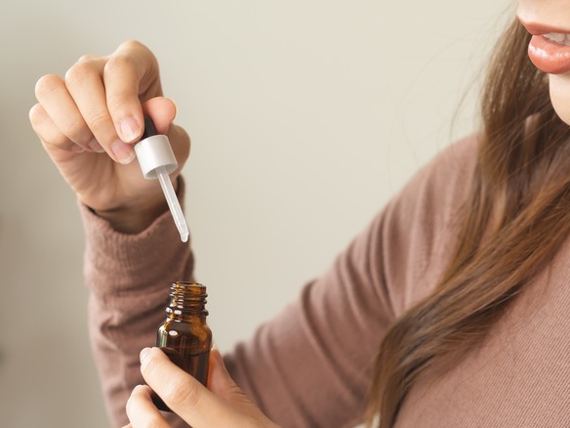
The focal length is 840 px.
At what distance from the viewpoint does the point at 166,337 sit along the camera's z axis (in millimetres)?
520

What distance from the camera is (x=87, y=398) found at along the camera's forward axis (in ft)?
5.18

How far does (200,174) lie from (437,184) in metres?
0.57

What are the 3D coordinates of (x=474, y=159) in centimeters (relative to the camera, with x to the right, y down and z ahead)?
(20, -6, 88)

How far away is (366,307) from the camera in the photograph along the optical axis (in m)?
0.93

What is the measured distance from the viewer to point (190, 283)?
1.72ft

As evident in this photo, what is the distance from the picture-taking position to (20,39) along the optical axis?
59.8 inches

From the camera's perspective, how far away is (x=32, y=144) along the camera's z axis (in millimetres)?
1529

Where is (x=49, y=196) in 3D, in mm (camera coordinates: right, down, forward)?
(-430, -31, 1522)

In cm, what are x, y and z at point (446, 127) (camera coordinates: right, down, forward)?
(22, -12, 116)

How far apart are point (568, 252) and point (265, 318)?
704mm

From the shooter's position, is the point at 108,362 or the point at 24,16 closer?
the point at 108,362

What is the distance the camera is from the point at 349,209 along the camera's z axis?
1.26 m

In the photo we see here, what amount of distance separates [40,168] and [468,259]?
966 millimetres

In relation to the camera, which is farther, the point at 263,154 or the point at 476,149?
the point at 263,154

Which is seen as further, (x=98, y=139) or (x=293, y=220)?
(x=293, y=220)

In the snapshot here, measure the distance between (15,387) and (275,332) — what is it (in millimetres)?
914

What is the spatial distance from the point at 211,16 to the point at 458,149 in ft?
1.80

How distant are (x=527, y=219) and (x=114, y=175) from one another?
371 mm

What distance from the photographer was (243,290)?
1367 mm

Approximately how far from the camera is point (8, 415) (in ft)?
5.55

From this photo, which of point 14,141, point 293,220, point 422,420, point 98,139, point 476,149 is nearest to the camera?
point 98,139

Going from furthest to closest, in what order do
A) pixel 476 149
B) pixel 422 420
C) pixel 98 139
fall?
pixel 476 149 > pixel 422 420 > pixel 98 139
